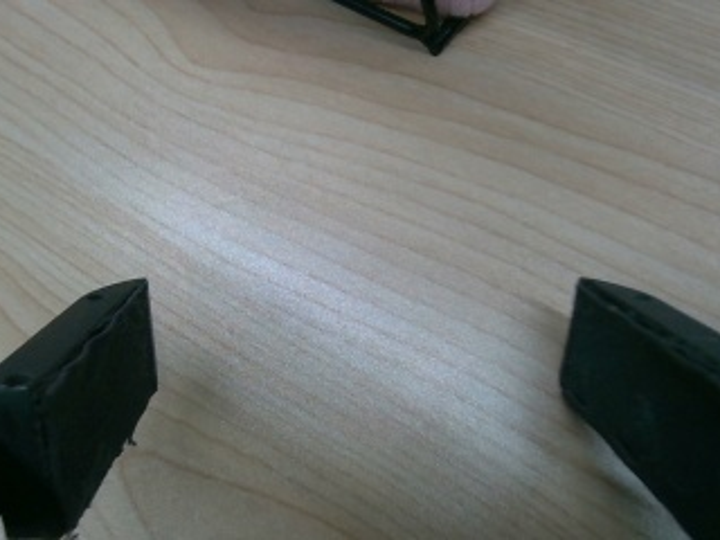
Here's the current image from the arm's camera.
- Estimate the extra distance from the camera to the point at (586, 88) compared with the point at (619, 421). (in mm) Leave out the unit.
= 51
- What's the z-distance of the point at (334, 367) from the camera? (in mm) Leave out the unit.
= 103
- What's the distance to the point at (586, 84) from the camera position? (in mm) Leave out the unit.
= 129
- Depth-wise, the point at (66, 41) or the point at (480, 426): which comes first?
= point at (480, 426)
